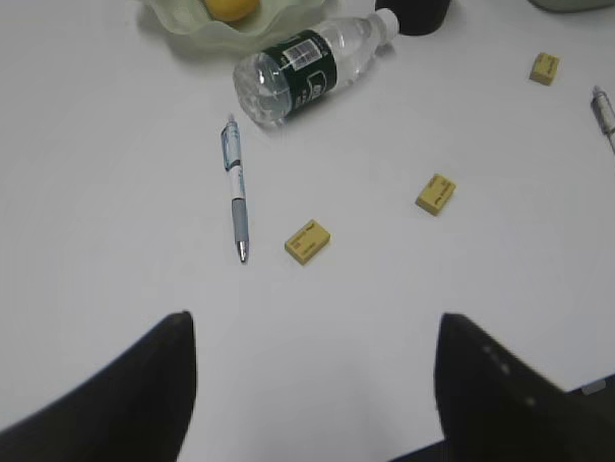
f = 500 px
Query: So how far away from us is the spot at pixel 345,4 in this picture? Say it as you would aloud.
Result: fifty-five centimetres
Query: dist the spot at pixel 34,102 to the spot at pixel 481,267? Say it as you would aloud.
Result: forty-two centimetres
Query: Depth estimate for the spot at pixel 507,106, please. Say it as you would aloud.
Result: forty-nine centimetres
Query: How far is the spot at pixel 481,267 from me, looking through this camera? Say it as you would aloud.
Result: forty-one centimetres
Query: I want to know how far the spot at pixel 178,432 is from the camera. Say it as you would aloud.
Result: eleven centimetres
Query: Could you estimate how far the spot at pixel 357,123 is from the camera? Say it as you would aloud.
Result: forty-seven centimetres
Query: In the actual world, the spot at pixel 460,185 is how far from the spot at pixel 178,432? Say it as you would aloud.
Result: thirty-eight centimetres
